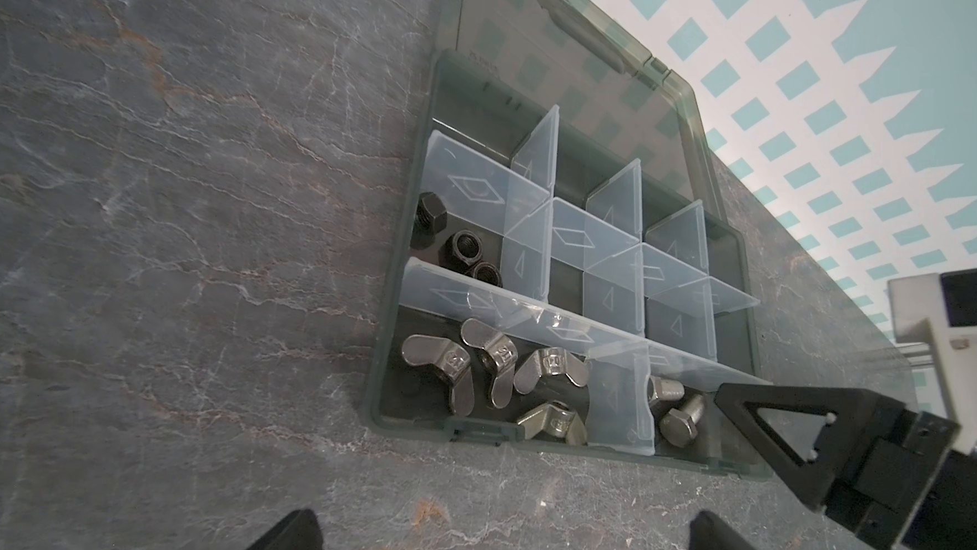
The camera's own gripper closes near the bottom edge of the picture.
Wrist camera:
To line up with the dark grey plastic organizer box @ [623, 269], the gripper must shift right.
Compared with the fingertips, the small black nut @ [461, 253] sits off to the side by 0.8 inches to the left.
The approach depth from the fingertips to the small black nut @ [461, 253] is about 6.2 inches.
